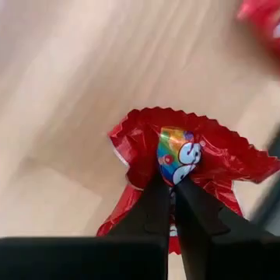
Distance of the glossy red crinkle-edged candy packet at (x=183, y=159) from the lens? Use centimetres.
Estimated at 9.6 centimetres.

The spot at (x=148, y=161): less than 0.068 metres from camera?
No.

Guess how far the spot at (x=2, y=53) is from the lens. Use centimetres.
The camera is 11.9 centimetres from the spot at (x=2, y=53).

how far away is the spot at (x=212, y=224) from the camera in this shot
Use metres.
About 0.063 metres from the camera.

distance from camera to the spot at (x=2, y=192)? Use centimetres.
The camera is 13.0 centimetres from the spot at (x=2, y=192).

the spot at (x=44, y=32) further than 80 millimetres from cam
Yes.

